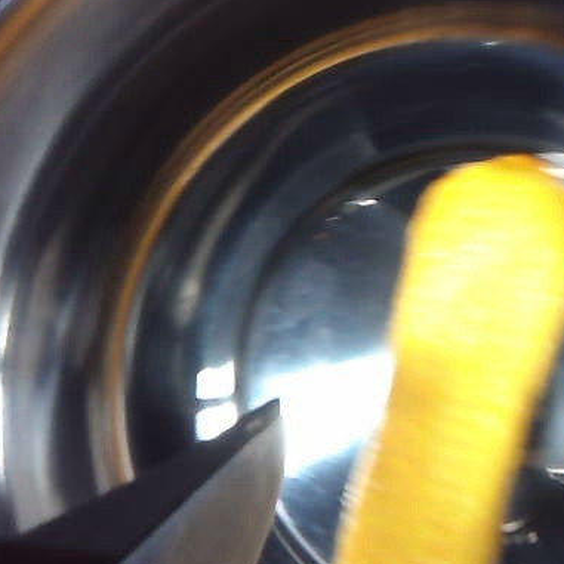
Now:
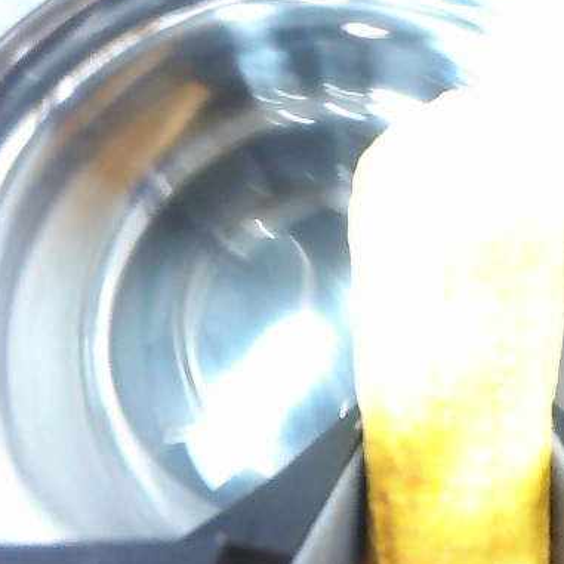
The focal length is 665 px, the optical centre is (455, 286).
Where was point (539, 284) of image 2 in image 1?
moved
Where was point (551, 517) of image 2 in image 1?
moved
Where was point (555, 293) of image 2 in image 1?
moved
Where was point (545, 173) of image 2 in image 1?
moved
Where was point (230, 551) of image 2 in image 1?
on the gripper
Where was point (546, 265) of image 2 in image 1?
moved
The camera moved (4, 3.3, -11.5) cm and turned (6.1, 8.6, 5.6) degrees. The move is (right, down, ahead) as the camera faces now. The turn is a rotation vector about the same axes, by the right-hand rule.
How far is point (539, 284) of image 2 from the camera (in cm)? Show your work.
Match in image 1: it moved, so can't triangulate
Depth by eye: about 9.9 cm
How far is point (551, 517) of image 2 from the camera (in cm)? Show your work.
Match in image 1: it moved, so can't triangulate
Depth by eye: about 11.3 cm
